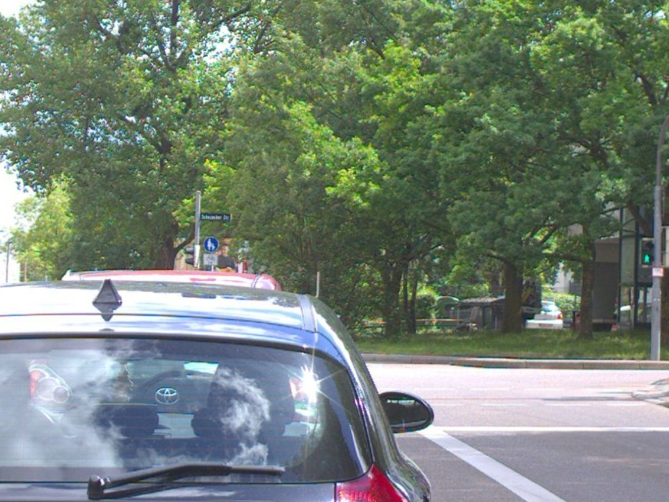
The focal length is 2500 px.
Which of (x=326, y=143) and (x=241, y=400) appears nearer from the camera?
(x=241, y=400)

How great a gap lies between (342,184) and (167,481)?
6162 centimetres

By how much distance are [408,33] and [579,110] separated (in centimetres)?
1415

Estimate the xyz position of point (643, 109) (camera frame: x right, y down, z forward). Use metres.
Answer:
(6.95, -3.16, 56.55)

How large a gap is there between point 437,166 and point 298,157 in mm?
6101

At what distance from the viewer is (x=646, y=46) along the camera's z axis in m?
60.3

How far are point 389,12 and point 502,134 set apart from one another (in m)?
15.1

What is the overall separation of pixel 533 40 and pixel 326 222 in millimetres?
14910

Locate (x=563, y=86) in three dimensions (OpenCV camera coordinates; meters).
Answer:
(5.51, -3.93, 60.48)

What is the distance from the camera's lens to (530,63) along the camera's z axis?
5856 cm

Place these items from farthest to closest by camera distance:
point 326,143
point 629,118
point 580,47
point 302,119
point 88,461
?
point 302,119
point 326,143
point 629,118
point 580,47
point 88,461

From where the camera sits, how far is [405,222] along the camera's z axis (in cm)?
6809

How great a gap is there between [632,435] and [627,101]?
1360 inches

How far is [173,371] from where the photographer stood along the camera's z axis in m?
5.49

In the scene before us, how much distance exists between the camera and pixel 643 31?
58012 millimetres

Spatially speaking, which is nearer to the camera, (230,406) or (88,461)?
(88,461)

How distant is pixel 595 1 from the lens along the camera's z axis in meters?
62.1

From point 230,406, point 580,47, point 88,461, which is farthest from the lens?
point 580,47

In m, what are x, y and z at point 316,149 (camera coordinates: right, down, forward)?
(-0.49, -2.84, 70.67)

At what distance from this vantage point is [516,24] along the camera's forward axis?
62.5 meters

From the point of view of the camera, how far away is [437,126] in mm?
64154

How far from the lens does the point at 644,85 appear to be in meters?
56.8

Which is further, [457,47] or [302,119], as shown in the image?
[302,119]
